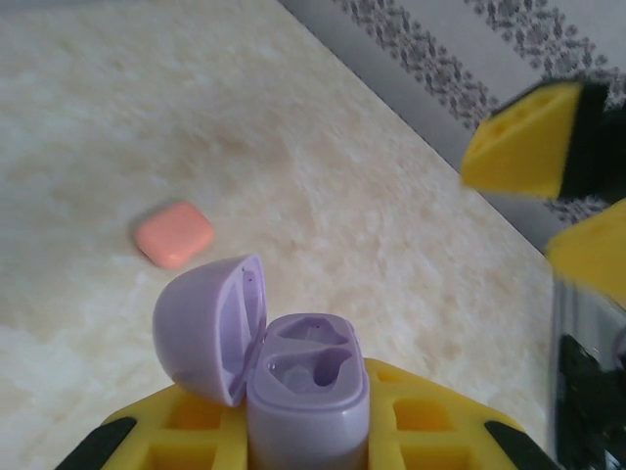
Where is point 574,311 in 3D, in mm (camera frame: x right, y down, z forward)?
(432, 119, 613)

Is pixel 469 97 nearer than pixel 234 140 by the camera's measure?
No

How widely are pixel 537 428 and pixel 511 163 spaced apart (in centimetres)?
38.3

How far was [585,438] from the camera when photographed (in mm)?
454

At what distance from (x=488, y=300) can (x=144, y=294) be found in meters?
0.429

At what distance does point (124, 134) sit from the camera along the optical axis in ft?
1.164

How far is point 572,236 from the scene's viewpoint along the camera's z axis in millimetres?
127

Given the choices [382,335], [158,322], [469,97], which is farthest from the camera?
[469,97]

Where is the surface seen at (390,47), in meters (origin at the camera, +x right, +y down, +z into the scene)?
(0.147, -0.333, 0.668)

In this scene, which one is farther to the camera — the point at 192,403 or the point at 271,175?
the point at 271,175

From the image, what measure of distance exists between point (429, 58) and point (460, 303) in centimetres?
42.1

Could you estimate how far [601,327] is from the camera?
0.630 metres

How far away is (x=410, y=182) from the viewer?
0.564 m

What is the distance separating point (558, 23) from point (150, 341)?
66.1 cm

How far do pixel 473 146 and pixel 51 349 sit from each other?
0.277 m

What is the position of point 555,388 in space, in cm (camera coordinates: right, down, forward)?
(31.7, 19.1, 48.5)

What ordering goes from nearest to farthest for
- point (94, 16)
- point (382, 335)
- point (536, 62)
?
1. point (382, 335)
2. point (94, 16)
3. point (536, 62)

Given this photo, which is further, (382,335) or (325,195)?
(325,195)

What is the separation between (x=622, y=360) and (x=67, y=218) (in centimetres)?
60.6

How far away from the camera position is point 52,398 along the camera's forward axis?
230mm

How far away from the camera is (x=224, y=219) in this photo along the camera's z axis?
363 millimetres

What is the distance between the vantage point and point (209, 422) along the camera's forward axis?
0.226 ft

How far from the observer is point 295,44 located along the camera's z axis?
60.2 cm
